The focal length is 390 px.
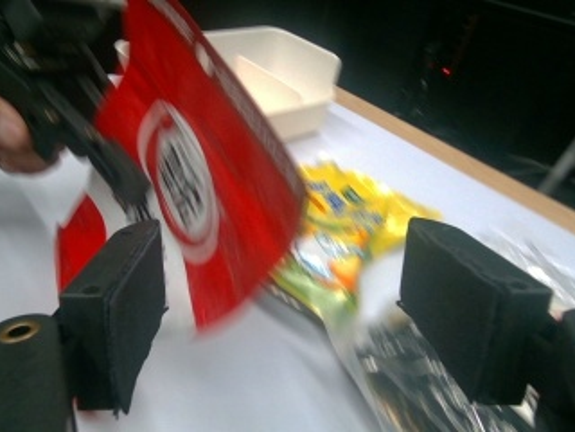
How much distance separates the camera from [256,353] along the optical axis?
0.261 meters

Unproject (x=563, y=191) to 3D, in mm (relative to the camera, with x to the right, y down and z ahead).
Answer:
(1105, -98, 1674)

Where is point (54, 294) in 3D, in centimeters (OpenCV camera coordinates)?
(-16.5, 5.5, 26.2)

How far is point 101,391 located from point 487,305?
0.226ft

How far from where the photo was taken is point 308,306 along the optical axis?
0.898 ft

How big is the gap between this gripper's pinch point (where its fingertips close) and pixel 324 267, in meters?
0.185

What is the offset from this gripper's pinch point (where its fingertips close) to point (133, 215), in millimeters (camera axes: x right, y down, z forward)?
(-87, -7, 105)

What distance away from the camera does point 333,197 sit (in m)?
0.386

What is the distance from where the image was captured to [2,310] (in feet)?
0.802

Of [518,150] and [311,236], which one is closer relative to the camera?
[311,236]

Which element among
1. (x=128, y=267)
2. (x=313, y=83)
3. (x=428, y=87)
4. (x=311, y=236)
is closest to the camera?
(x=128, y=267)

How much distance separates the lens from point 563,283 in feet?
1.232

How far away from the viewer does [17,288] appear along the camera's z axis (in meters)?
0.259

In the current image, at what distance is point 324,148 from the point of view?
0.488m

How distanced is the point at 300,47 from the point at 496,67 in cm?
158.0

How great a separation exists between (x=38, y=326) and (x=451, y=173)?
0.501 metres

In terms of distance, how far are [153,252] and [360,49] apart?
2.100m

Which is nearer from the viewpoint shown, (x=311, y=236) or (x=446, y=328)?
(x=446, y=328)

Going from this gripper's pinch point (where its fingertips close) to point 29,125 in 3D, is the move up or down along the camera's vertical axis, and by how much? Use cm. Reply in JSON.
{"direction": "up", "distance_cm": 5.8}

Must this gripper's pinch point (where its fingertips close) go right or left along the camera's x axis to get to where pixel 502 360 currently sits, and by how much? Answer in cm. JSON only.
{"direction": "right", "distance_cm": 4.0}

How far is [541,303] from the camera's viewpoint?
69 millimetres

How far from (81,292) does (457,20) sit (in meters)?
2.103

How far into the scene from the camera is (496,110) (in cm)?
178.9

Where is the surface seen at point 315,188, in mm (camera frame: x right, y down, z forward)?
(26, -27, 387)

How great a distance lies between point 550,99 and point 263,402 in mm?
1812

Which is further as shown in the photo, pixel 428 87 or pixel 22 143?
pixel 428 87

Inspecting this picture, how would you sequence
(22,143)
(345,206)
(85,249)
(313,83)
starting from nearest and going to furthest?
1. (22,143)
2. (85,249)
3. (345,206)
4. (313,83)
